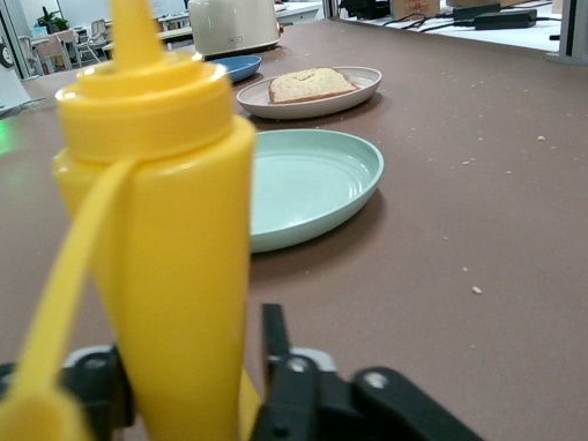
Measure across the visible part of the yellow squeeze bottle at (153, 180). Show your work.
Actual size ≈ 3.8 cm
Edges: (55, 176), (250, 184)
Apparent size = √((250 − 55)² + (184 − 176)²) = 195 px
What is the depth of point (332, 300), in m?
0.241
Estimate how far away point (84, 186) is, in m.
0.081
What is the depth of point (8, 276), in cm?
32.7
